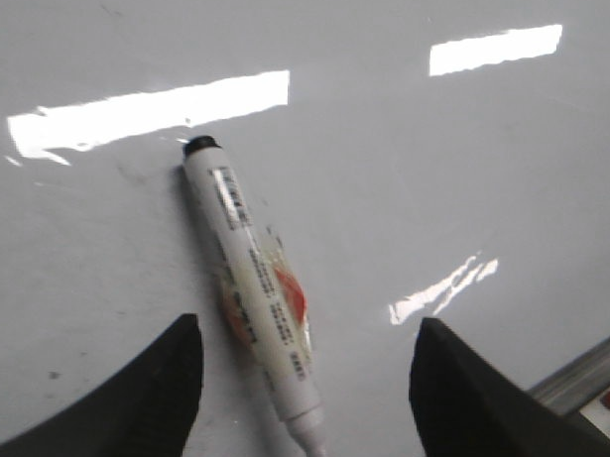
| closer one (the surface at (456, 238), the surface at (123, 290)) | the surface at (123, 290) |
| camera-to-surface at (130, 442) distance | 71 mm |
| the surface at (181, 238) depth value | 190 mm |
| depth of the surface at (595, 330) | 267 mm |
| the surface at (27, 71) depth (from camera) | 182 mm |
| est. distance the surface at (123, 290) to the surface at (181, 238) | 28 mm |
